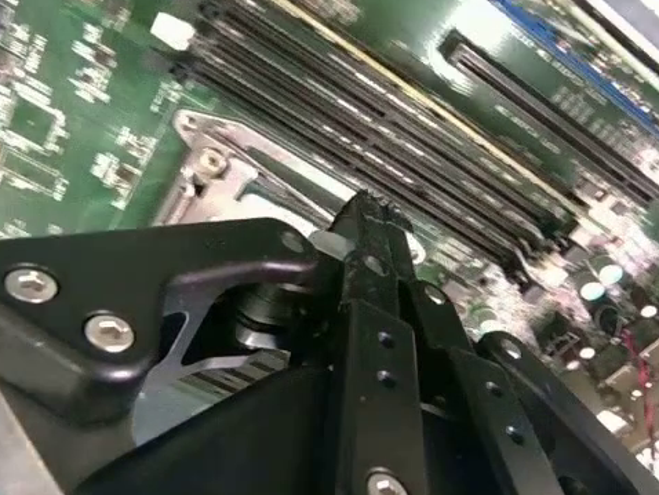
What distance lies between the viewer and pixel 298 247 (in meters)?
0.109

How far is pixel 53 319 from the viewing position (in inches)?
2.65

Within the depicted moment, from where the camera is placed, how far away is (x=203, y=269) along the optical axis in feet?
0.294

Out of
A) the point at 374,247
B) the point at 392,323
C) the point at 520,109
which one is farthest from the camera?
the point at 520,109

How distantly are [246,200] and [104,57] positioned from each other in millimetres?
64

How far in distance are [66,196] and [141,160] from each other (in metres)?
0.034

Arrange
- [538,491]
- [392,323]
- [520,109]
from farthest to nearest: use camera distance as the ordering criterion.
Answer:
[520,109] → [392,323] → [538,491]

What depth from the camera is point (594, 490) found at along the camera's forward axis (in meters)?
0.091

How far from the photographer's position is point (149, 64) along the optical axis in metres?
0.157

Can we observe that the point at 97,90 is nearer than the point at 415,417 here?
No

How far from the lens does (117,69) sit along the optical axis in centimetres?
17.6

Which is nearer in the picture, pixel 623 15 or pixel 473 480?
pixel 473 480

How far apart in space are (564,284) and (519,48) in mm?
96

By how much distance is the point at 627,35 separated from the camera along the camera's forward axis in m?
0.102

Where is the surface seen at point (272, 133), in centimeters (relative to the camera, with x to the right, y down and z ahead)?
(-1.9, -3.9, 18.6)

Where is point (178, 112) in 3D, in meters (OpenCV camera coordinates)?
(-0.050, -0.045, 0.183)

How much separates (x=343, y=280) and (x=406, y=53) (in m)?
0.093

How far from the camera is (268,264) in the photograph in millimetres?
101

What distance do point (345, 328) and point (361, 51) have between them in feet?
0.357

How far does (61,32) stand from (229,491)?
16.1 cm

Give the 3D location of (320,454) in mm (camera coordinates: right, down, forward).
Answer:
(-1, 27, 70)

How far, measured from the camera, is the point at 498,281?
8.53 inches

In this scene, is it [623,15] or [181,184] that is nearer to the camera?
[623,15]
